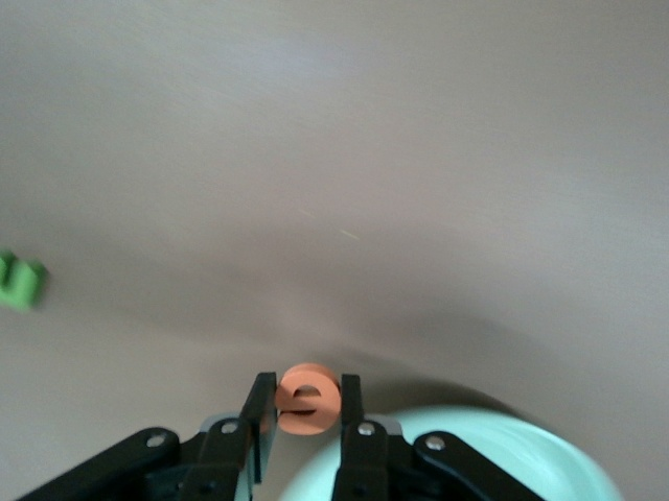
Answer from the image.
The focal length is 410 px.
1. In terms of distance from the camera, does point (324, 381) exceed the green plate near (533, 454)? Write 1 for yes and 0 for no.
0
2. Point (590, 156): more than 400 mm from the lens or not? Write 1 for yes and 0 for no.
0
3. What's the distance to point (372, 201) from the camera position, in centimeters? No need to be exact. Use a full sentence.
In this image, the depth of point (372, 201) is roughly 20 cm.
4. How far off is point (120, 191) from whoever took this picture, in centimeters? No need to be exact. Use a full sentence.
Point (120, 191) lies at roughly 20 cm from the camera.
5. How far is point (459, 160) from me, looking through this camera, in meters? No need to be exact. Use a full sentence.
In camera coordinates, point (459, 160) has a depth of 0.20 m.
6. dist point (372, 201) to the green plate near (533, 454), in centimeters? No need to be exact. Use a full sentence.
Going straight from point (372, 201) to the green plate near (533, 454) covers 17 cm.
